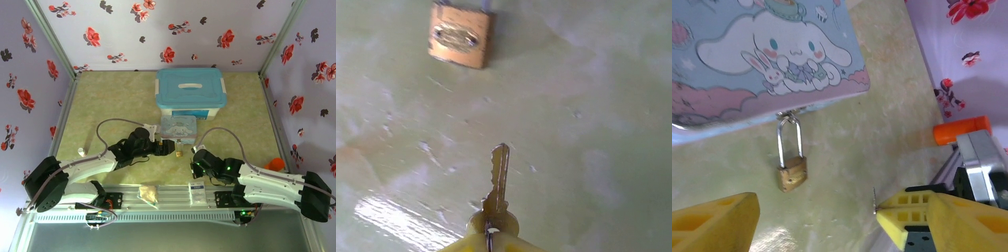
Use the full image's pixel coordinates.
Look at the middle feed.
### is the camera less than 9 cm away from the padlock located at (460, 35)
No

